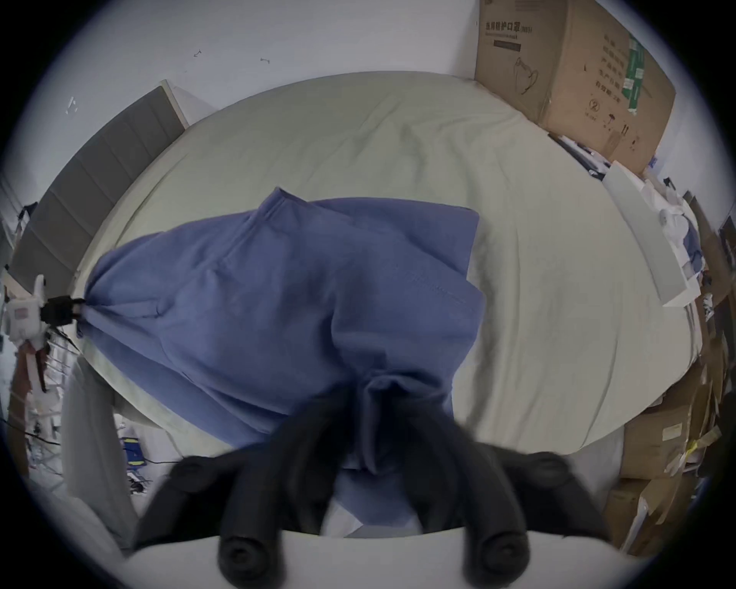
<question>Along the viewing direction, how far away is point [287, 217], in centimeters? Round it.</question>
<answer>Estimated at 18 cm.</answer>
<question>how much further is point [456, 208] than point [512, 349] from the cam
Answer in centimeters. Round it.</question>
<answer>It's 4 cm farther away.</answer>
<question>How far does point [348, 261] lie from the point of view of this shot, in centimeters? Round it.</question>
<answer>Looks like 15 cm.</answer>
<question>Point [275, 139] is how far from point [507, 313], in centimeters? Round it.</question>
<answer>roughly 40 cm</answer>
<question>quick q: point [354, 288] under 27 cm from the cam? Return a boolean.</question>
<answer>True</answer>
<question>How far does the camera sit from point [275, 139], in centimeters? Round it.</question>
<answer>I'd estimate 28 cm.</answer>
